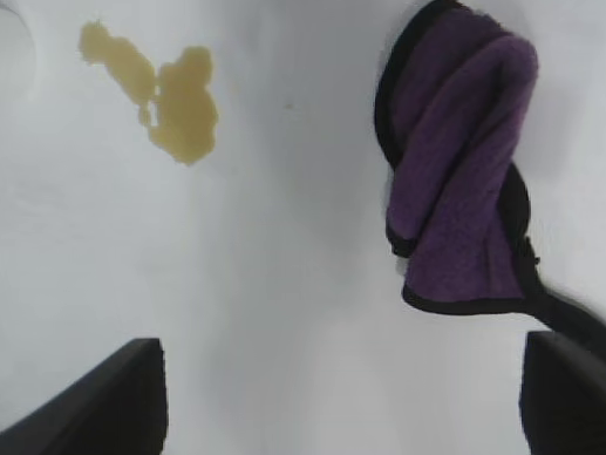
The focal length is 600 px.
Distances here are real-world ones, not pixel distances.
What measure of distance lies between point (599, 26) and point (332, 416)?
0.21 meters

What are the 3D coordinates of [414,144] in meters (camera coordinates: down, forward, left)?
(-0.031, 0.222, -0.042)

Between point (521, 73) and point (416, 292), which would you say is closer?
point (521, 73)

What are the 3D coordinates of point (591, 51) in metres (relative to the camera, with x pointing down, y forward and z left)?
(-0.064, 0.213, -0.104)

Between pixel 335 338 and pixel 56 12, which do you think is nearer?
pixel 335 338

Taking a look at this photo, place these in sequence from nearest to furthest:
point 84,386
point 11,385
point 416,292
point 84,386 → point 416,292 → point 11,385

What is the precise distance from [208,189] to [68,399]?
0.22 meters

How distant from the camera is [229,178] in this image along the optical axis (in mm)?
303

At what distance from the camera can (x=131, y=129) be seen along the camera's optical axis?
32.6 cm

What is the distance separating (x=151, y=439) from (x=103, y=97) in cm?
25.6

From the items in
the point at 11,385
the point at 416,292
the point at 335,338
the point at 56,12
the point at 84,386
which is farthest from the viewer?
the point at 11,385

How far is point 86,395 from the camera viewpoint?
0.313ft

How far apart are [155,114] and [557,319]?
218 mm

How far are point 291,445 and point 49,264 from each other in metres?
0.18

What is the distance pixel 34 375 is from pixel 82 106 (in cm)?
17.4

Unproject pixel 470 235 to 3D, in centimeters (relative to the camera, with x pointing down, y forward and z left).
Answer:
(0.3, 21.7, -6.1)

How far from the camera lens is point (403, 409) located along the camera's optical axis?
27.8 centimetres

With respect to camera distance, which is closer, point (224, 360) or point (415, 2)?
point (415, 2)

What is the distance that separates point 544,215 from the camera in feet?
0.76

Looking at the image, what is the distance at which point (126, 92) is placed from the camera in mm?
325

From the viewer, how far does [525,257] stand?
22.2cm

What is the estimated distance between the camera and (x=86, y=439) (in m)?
0.09

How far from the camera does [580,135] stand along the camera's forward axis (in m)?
0.22
